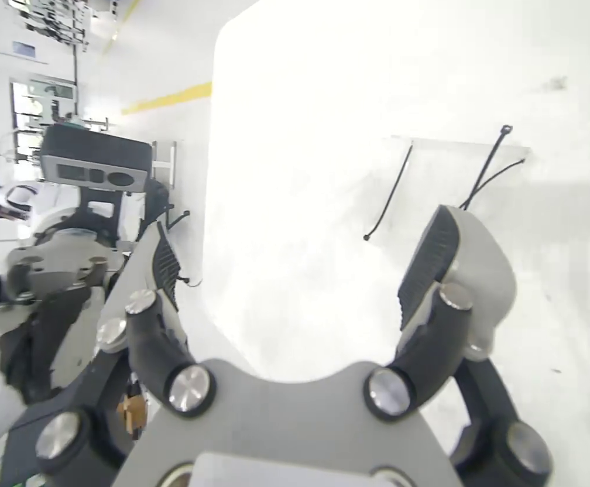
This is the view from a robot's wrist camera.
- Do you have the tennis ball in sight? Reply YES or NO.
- NO
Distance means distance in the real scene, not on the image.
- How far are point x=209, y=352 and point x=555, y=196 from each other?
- 2.530 metres
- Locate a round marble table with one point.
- Not found
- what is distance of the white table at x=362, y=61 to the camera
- 0.248 metres
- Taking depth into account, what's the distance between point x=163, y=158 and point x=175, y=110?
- 0.585 metres
